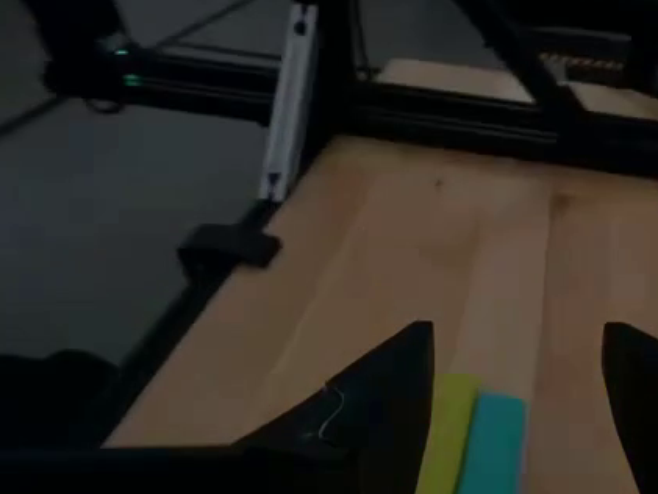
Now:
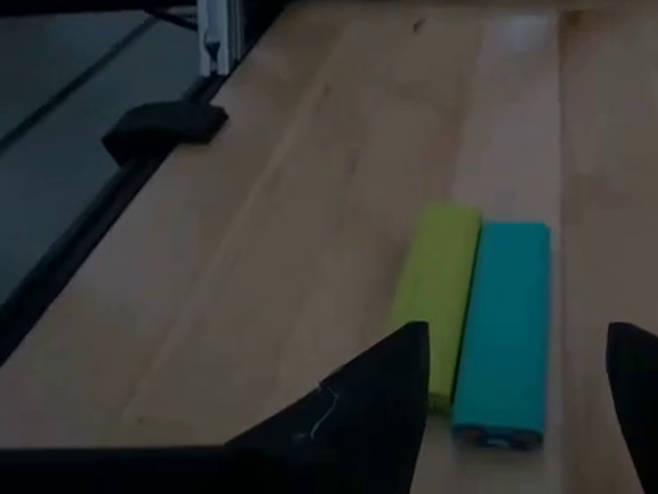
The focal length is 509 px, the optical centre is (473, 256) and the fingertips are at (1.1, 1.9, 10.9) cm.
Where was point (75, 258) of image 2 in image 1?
[155, 360]
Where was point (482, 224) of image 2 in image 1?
[478, 394]
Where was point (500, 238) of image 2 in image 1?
[490, 409]
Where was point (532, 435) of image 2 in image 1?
out of view
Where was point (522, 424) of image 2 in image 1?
out of view
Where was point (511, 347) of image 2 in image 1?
out of view
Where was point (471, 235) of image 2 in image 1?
[469, 403]
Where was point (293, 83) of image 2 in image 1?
[335, 220]
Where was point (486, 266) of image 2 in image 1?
[478, 433]
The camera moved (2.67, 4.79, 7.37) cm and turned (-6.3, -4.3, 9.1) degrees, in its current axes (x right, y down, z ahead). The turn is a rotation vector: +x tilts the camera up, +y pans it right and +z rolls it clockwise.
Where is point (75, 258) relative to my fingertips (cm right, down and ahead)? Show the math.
In image 1: (155, 360)
Lens distortion: small
Corrected for the turn = (155, 360) rotated by (6.3, 4.3, -9.1) degrees = (226, 343)
Disparity in x = 226 - 75 = 151 px
Pixels from centre = 226 - 473 = -247 px
Depth = (focal length · move right - pixels from centre · move ahead) / disparity = (509 · 2.67 - (-247) · 7.37) / 151 = (1359.03 - (-1820.39)) / 151 = 3179.42 / 151 = 21.1 cm
Right of the camera ≈ -16.7 cm
Down from the camera ≈ 0.1 cm
From the fingertips = (right, down, depth) - fingertips = (-16.7, 0.1, 21.1) - (1.1, 1.9, 10.9) = (-17.8, -1.8, 10.2) cm
If I closed now, would that point be between the fingertips? no
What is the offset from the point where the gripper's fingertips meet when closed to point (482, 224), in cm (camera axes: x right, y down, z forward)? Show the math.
In image 1: (478, 394)
Lens distortion: small
Corrected for the turn = (478, 394) rotated by (6.3, 4.3, -9.1) degrees = (533, 331)
Disparity in y = 331 - 224 = 107 px
Pixels from centre = 331 - 256 = 75 px
Depth = (focal length · move down - pixels from centre · move ahead) / disparity = (509 · 4.79 - 75 · 7.37) / 107 = (2438.11 - 552.75) / 107 = 1885.36 / 107 = 17.6 cm
Right of the camera = (x - centre x) · depth / focal length = (482 - 473) · 17.6 / 509 = 0.3 cm
Down from the camera = (y - centre y) · depth / focal length = (224 - 256) · 17.6 / 509 = -1.1 cm
From the fingertips = (right, down, depth) - fingertips = (0.3, -1.1, 17.6) - (1.1, 1.9, 10.9) = (-0.8, -3.0, 6.7) cm
If I closed now, would that point be between the fingertips? no
